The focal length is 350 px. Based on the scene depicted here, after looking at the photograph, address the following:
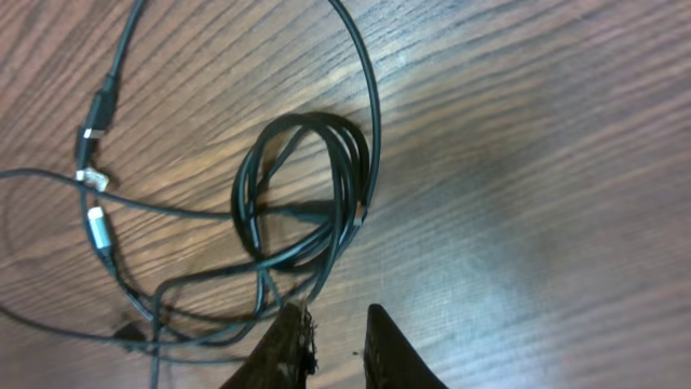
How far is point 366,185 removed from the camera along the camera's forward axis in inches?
7.41

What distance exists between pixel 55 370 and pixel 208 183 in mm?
253

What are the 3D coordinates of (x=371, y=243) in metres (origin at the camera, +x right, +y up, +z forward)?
(0.017, -0.029, 0.202)

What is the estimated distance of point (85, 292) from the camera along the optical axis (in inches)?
10.62

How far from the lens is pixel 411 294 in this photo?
20.6 centimetres

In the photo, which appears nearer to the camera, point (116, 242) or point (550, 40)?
point (550, 40)

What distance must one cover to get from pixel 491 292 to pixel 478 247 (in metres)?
0.028

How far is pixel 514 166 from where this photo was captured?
0.567 feet

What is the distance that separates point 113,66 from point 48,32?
0.051 m

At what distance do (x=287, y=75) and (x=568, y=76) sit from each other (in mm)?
134

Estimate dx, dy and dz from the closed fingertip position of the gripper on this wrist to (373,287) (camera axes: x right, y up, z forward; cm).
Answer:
(1.8, -2.2, 11.6)

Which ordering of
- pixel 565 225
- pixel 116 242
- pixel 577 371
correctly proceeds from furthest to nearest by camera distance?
pixel 116 242
pixel 577 371
pixel 565 225

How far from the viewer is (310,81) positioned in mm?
184

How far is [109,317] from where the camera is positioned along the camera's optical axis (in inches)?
10.69

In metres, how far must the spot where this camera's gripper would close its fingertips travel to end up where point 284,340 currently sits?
0.027

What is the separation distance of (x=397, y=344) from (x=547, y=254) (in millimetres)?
147

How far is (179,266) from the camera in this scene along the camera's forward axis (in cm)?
24.0

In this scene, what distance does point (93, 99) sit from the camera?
0.204m

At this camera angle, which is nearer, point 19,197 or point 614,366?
point 614,366

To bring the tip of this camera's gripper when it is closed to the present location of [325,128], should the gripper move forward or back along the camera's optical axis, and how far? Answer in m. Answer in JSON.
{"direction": "forward", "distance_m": 0.082}

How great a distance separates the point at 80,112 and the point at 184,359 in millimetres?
189

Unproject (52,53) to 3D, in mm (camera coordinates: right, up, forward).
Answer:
(-180, 86, 215)

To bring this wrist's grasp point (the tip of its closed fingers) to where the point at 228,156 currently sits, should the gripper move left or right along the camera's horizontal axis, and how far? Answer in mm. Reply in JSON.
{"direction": "left", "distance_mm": 67}

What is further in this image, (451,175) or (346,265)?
(346,265)

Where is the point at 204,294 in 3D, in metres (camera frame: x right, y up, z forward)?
(-0.096, -0.071, 0.242)

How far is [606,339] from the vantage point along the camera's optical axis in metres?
0.187

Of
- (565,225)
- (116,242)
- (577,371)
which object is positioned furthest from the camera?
(116,242)
